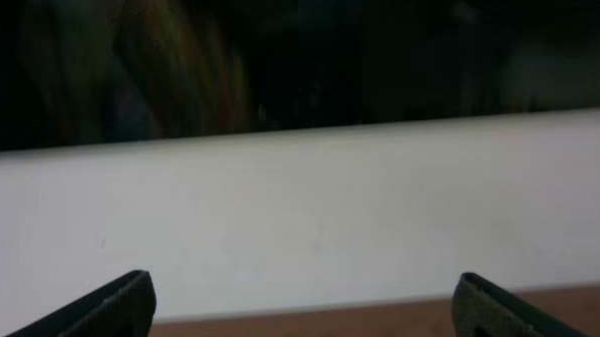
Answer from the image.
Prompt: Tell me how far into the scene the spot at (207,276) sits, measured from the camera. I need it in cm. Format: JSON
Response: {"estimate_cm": 72.0}

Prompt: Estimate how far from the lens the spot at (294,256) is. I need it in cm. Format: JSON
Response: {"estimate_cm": 71.9}

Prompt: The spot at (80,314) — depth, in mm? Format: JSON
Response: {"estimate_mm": 67}

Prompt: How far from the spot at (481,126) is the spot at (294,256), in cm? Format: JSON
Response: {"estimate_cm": 49.1}

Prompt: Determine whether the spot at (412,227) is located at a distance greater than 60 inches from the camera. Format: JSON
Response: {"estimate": false}

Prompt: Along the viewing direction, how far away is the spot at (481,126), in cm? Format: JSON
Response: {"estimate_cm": 69.4}

